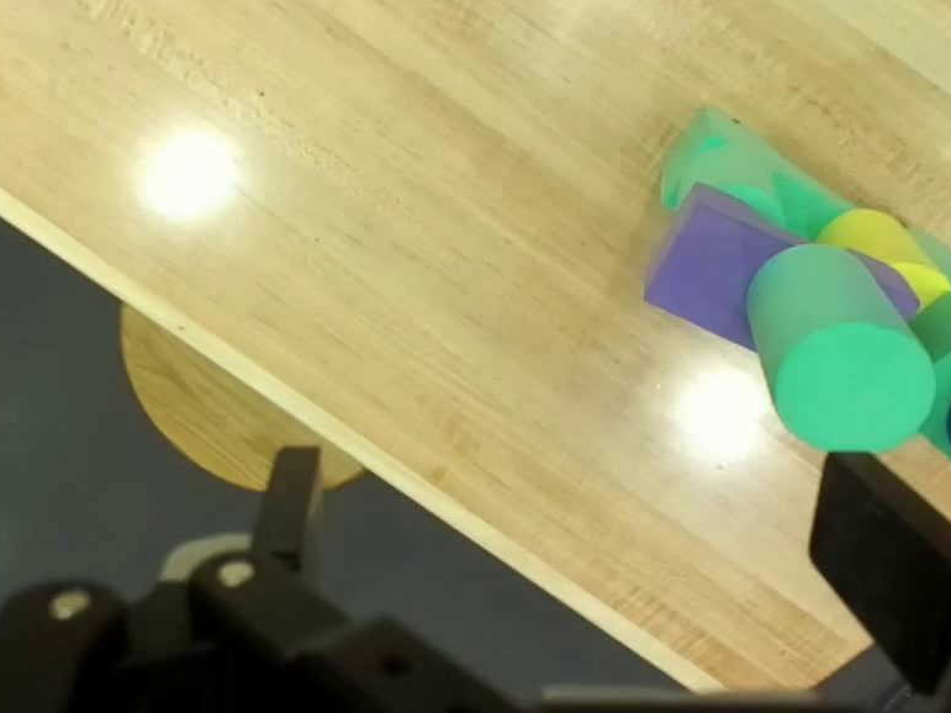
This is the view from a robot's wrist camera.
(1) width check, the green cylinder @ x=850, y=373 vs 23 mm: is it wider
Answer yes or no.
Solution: Yes.
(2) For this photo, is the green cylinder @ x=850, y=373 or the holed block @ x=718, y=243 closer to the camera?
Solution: green cylinder
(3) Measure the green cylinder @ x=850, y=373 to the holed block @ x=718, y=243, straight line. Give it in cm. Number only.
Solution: 8.2
